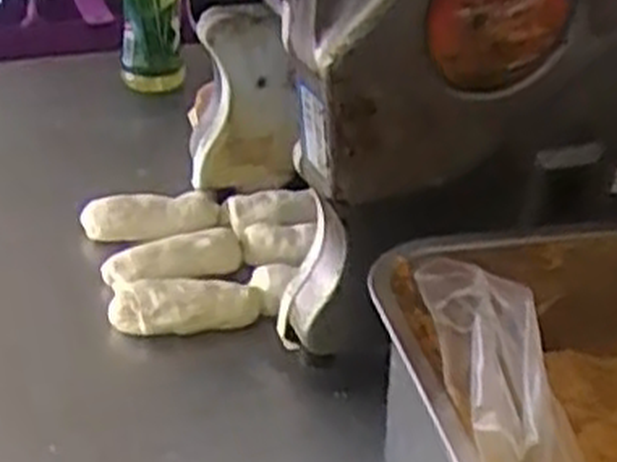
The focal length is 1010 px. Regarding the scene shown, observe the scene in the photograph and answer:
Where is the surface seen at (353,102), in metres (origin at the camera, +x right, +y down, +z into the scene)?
(0.026, -0.073, 0.582)

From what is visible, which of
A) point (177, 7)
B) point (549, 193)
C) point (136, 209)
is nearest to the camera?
point (549, 193)

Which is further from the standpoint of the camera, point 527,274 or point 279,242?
point 279,242

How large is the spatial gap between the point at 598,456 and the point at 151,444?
13.01 inches

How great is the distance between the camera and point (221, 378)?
75.4 cm

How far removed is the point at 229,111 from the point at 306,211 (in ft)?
0.373

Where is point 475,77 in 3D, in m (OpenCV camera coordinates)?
(0.100, -0.092, 0.611)

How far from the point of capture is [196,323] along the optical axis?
75.6 cm

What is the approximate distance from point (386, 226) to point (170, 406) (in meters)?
0.229

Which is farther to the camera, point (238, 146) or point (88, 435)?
point (238, 146)

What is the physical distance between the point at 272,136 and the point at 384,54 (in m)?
0.337

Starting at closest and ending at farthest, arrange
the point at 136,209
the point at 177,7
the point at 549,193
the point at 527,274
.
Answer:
the point at 527,274
the point at 549,193
the point at 136,209
the point at 177,7

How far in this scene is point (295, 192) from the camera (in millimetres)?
898

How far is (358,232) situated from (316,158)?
65 mm

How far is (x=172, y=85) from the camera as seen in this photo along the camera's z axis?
1.153 meters

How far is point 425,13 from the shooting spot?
57.8cm

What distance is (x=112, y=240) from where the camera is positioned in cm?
83.5

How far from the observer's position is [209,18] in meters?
0.845

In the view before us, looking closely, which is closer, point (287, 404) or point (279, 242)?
point (287, 404)

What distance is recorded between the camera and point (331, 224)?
0.671 m

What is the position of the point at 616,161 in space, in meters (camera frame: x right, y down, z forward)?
(0.215, -0.049, 0.717)

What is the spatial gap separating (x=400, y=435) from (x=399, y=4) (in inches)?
10.32

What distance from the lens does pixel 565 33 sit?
61.1 centimetres
